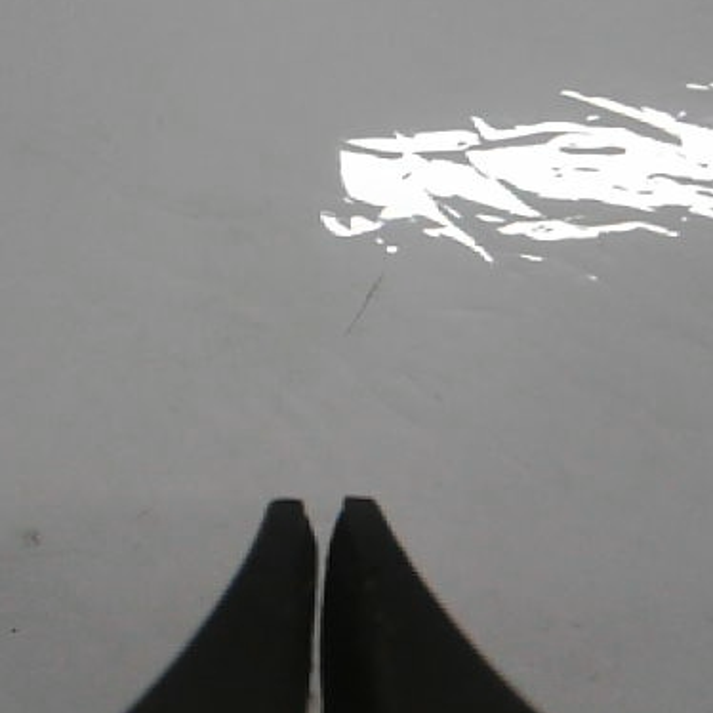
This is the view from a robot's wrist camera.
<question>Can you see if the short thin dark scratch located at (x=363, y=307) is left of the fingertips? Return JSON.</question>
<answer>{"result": false}</answer>
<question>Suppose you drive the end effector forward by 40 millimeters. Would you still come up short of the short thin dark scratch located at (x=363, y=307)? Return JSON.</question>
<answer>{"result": true}</answer>
